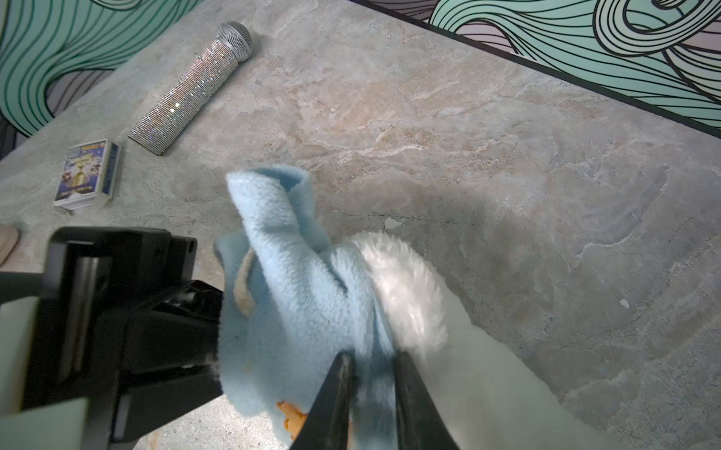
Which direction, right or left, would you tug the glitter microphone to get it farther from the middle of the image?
left

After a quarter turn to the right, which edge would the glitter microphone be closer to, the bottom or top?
top

